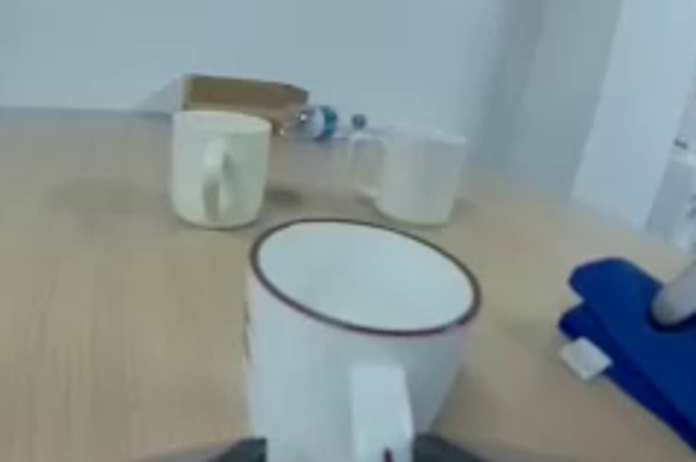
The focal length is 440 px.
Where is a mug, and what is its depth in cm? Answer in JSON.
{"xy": [220, 150], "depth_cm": 32.4}
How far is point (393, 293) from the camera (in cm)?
15.9
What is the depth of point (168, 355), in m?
0.22
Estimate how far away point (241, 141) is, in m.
0.35
